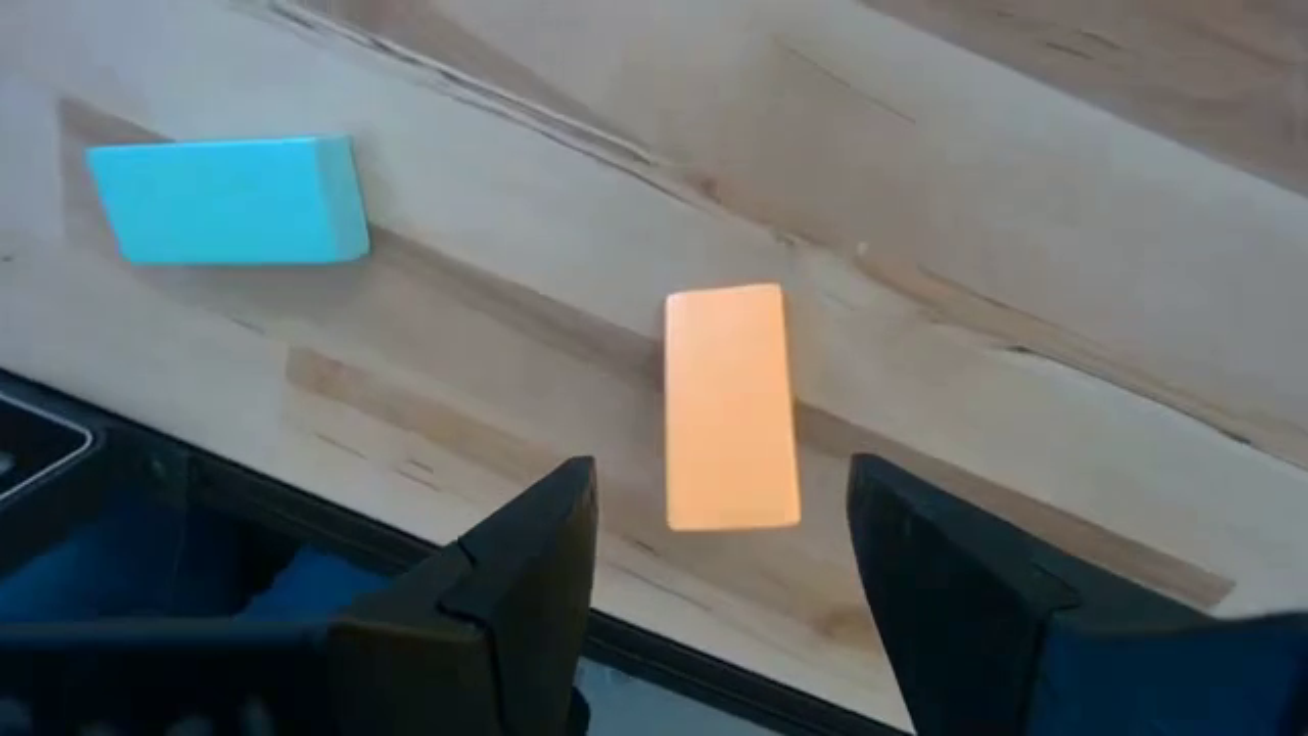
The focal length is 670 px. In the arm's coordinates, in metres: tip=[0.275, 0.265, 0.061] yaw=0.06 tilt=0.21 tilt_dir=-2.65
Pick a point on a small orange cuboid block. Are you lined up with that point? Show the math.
Small orange cuboid block: at (730, 405)
Where the gripper would land: (752, 379)
Offset right in the image ≈ -0.004 m
Offset up in the image ≈ -0.007 m
Image right, in the arm's axes = (cos(yaw), sin(yaw)) = (cos(0.06), sin(0.06)) = (0.998, 0.060)
Image up, in the arm's axes = (-sin(yaw), cos(yaw)) = (-0.060, 0.998)
Move = offset right × image right + offset up × image up = -0.004 × (0.998, 0.060) + (-0.007) × (-0.060, 0.998) = (-0.004, -0.007) m
New position = tip + move = (0.275, 0.265) + (-0.004, -0.007) = (0.271, 0.258) m
Length of the move = √((-0.004)² + (-0.007)²) = 0.008 m
Lined up (within 0.02 m)? 0.008 < 0.02, so yes
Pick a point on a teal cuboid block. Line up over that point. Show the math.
Teal cuboid block: at (225, 199)
Where the gripper would land: (752, 379)
Offset right in the image ≈ -0.130 m
Offset up in the image ≈ 0.032 m
Image right, in the arm's axes = (cos(yaw), sin(yaw)) = (cos(0.06), sin(0.06)) = (0.998, 0.060)
Image up, in the arm's axes = (-sin(yaw), cos(yaw)) = (-0.060, 0.998)
Move = offset right × image right + offset up × image up = -0.130 × (0.998, 0.060) + 0.032 × (-0.060, 0.998) = (-0.132, 0.024) m
New position = tip + move = (0.275, 0.265) + (-0.132, 0.024) = (0.143, 0.289) m
Length of the move = √((-0.132)² + 0.024²) = 0.134 m
Lined up to begin with (within 0.02 m)? 0.134 ≥ 0.02, so no
